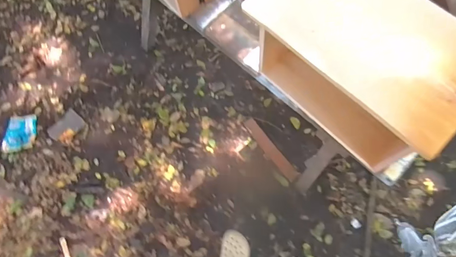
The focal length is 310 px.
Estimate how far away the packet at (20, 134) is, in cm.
141.8
